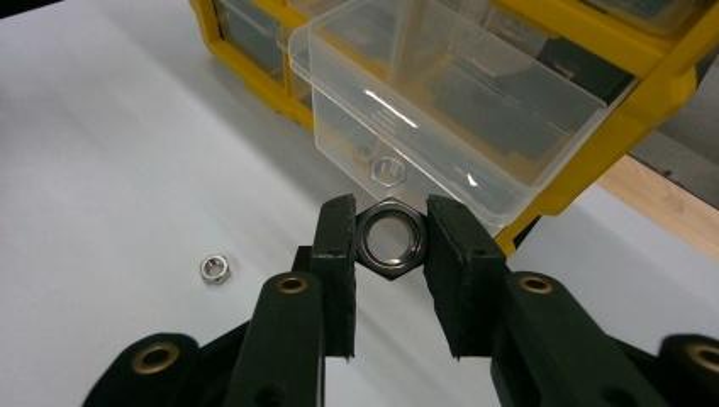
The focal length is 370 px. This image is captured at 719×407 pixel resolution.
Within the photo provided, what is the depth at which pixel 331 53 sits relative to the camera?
5.91 inches

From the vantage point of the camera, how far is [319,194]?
34.6cm

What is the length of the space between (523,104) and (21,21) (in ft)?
1.83

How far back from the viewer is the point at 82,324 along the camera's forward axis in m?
0.27

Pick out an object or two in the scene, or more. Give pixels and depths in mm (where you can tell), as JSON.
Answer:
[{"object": "pulled-out clear plastic drawer", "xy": [473, 128]}, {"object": "dark steel hex nut", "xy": [389, 238]}, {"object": "loose nut", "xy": [214, 270], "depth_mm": 297}]

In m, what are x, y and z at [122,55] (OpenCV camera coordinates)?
(-0.270, -0.170, 0.419)

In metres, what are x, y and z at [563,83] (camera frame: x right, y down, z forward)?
(0.099, -0.058, 0.176)

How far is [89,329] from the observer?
0.27 metres

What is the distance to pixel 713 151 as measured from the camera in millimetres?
1344

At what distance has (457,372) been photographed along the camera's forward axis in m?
0.27

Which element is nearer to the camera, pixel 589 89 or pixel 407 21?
pixel 589 89

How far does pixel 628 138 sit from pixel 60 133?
1.483ft

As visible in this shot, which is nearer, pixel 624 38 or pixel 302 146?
pixel 624 38

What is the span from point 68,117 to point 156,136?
3.58 inches

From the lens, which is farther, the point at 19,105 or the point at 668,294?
the point at 19,105

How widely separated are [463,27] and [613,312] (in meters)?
0.27

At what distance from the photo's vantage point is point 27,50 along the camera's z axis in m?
0.41

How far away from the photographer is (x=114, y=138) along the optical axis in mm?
356
